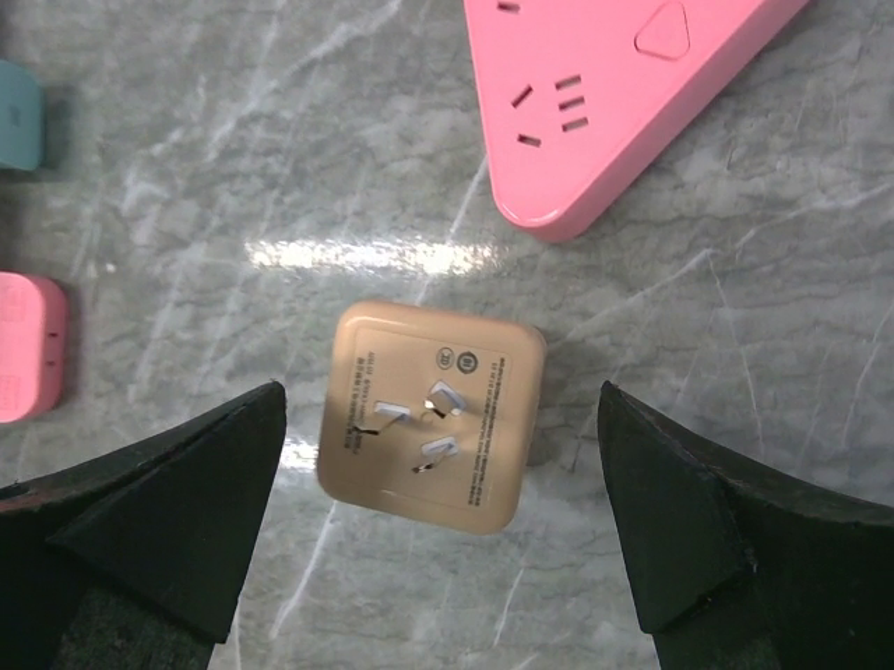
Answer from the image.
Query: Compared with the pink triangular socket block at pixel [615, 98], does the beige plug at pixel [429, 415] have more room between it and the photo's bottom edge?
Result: no
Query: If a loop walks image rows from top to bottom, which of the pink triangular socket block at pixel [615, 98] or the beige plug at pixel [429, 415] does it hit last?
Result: the beige plug
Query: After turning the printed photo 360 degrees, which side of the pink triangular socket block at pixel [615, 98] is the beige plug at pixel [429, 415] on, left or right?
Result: left
